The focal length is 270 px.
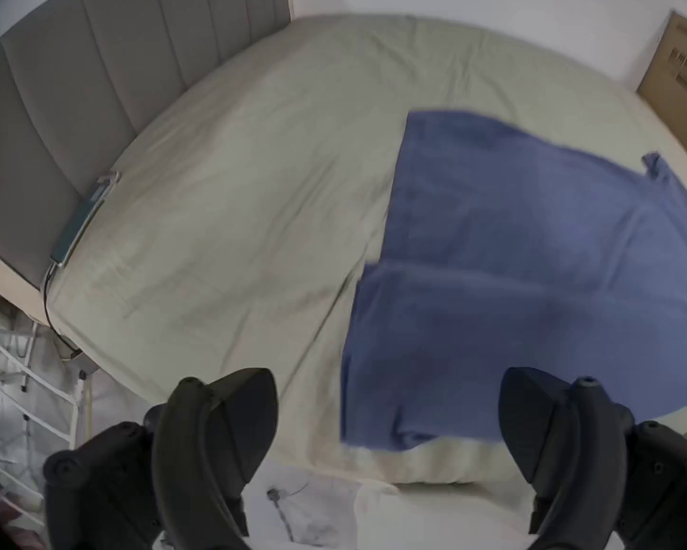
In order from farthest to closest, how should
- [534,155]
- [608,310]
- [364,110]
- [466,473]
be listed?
[364,110]
[534,155]
[608,310]
[466,473]

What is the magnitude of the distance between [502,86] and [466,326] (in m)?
0.458

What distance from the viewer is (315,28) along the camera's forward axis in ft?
1.891

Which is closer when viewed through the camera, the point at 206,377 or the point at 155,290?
the point at 206,377

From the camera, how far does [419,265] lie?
20.1cm

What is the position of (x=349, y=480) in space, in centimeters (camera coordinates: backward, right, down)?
(-14.5, -0.2, 13.4)

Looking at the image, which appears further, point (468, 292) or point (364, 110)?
point (364, 110)

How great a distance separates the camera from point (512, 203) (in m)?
0.221

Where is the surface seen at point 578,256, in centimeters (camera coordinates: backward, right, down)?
(-18.9, 22.1, -1.3)

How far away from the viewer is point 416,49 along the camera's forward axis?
42.7 centimetres

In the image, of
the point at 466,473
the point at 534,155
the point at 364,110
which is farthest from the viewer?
the point at 364,110

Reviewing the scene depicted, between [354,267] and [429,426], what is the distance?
126mm

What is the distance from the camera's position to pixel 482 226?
21.2 centimetres

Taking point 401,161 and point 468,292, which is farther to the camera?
point 401,161

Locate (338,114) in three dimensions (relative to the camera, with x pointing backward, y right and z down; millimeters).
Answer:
(-309, -13, -205)

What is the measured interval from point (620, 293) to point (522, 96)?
37.5 centimetres

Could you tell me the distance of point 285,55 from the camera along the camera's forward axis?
0.455 m

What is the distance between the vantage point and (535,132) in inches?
10.93

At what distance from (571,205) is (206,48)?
30.24 inches

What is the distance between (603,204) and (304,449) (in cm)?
39.8

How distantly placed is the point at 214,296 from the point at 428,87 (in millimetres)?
404

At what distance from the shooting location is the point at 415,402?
155mm

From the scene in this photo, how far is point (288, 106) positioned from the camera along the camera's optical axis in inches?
13.05
